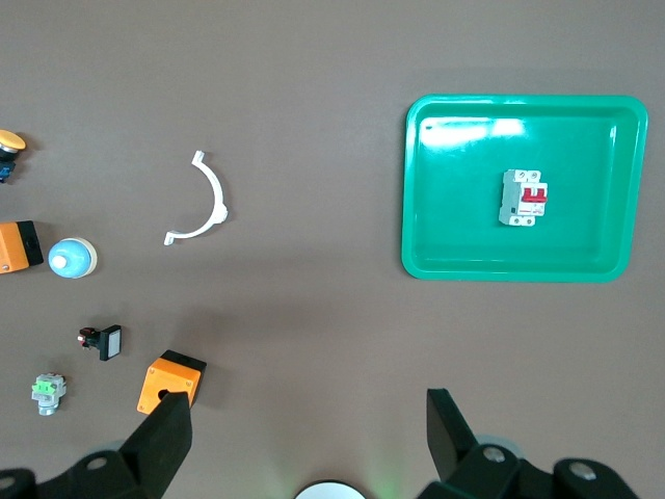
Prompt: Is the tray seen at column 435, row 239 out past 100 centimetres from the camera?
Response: no

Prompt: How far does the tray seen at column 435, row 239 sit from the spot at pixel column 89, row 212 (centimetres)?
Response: I'd say 54.0 centimetres.

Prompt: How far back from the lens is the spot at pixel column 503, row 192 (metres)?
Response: It's 0.587 metres away.

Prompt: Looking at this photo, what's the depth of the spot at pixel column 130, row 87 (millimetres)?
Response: 591 millimetres or so.

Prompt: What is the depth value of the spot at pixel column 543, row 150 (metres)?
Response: Roughly 0.585 metres from the viewpoint.

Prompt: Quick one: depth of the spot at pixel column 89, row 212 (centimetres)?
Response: 62.6 centimetres from the camera.

